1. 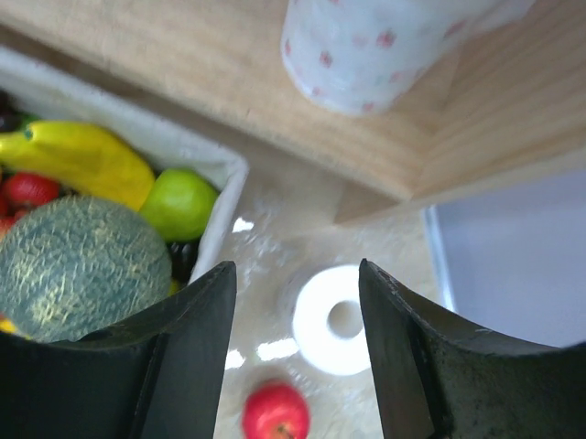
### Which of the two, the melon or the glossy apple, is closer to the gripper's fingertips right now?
the melon

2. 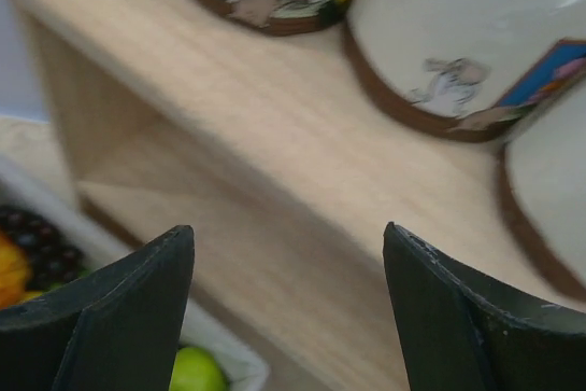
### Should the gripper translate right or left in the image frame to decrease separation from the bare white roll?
right

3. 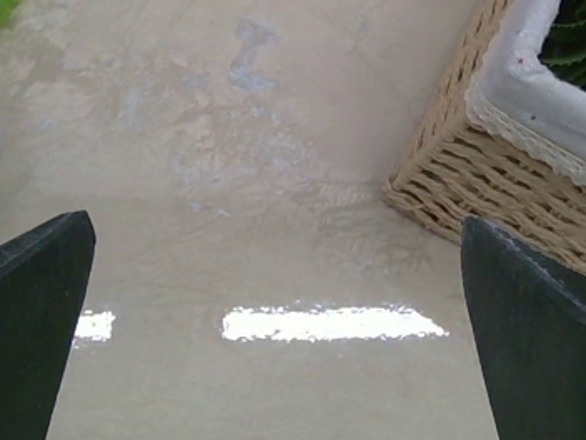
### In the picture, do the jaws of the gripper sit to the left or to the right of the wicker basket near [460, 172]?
left

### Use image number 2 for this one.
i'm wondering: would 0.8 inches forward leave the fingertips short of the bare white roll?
yes

